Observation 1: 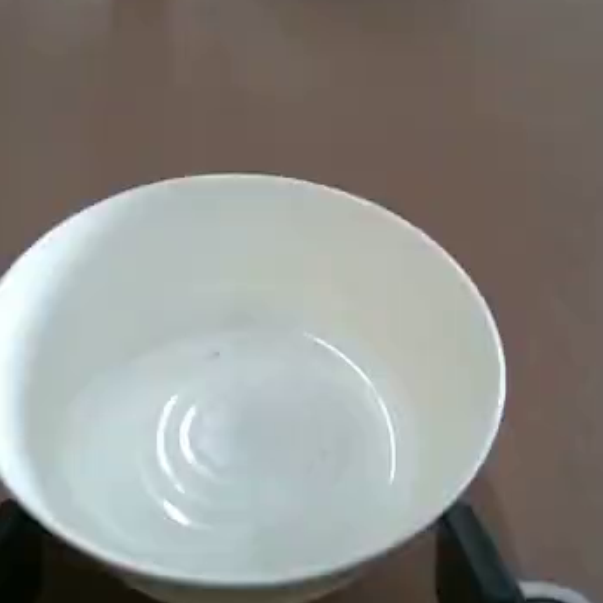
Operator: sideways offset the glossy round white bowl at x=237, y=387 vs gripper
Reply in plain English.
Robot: Close to 0.4 cm to the left.
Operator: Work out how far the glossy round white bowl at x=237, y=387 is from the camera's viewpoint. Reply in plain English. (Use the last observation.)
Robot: About 19.1 cm from the camera.
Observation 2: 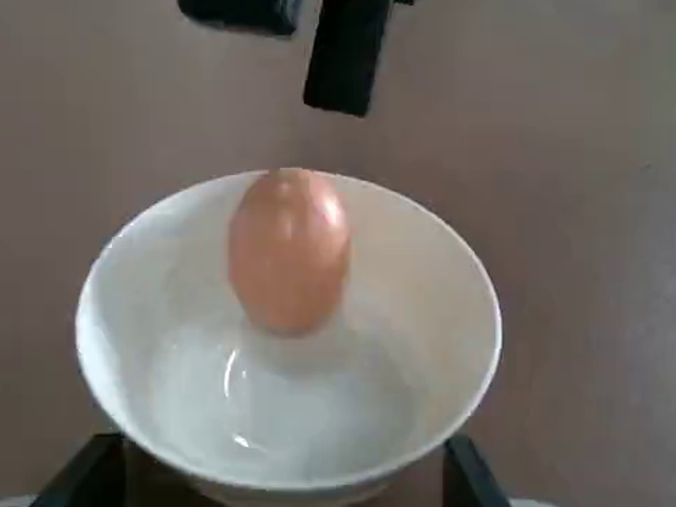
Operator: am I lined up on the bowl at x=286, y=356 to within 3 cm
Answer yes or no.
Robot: Yes
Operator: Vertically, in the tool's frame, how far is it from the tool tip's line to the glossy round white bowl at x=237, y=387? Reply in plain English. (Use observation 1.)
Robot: 1.9 cm up in the wrist view.
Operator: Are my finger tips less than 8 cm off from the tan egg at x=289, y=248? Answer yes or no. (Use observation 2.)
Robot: Yes
